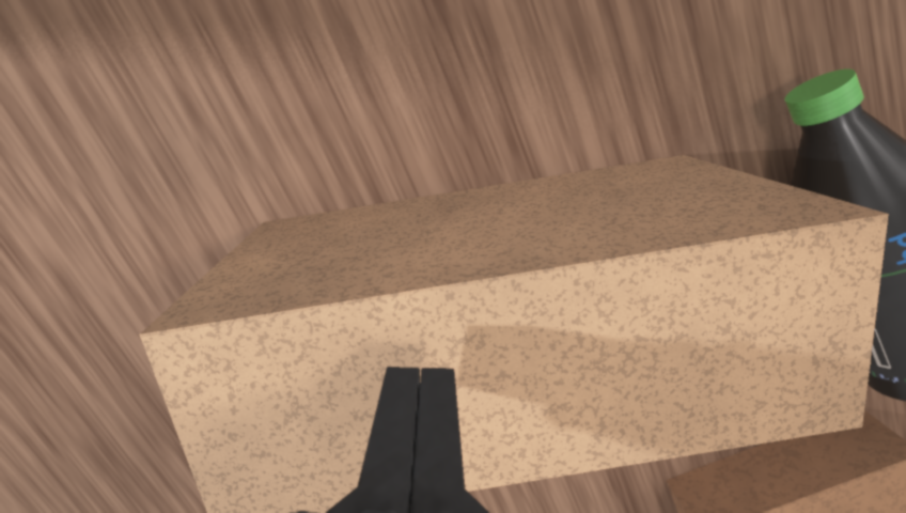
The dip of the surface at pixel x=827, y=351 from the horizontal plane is 0 deg.
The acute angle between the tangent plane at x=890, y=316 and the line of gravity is 47 deg.
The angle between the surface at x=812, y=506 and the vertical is 90 deg.
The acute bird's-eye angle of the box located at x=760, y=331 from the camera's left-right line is 9 deg.
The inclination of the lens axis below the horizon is 71 deg.
